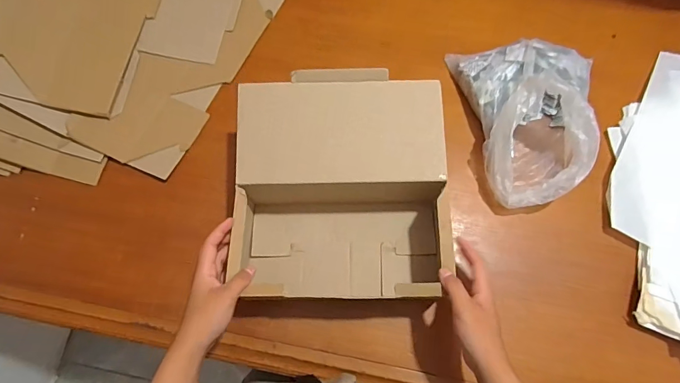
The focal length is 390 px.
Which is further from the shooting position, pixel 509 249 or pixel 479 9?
pixel 479 9

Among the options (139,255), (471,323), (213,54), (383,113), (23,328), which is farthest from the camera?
(23,328)

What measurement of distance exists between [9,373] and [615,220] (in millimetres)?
1563

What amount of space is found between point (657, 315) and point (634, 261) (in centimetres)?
7.2

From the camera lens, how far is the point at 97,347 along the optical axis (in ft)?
4.15

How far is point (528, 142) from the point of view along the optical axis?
60.0 cm

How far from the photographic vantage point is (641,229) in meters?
0.54

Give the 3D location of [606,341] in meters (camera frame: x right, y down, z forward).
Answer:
(0.356, 0.200, 0.515)

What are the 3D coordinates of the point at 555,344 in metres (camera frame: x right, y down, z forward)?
(0.290, 0.205, 0.520)

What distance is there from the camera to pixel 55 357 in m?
1.23

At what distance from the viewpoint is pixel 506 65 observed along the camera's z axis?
0.59 metres

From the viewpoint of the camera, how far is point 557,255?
21.47 inches

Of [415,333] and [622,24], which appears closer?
[415,333]

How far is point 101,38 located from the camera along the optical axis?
0.63 meters

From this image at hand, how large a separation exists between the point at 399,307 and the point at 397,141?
0.23m

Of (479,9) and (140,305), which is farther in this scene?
(479,9)

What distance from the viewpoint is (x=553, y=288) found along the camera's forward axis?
1.760 ft

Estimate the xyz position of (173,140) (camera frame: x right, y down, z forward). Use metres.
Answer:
(-0.266, -0.081, 0.618)

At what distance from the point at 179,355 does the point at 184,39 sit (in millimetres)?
514

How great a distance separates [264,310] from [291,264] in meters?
0.07

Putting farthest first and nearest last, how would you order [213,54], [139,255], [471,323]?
[213,54]
[139,255]
[471,323]

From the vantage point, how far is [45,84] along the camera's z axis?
60.3cm

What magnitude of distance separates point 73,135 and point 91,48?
5.64 inches
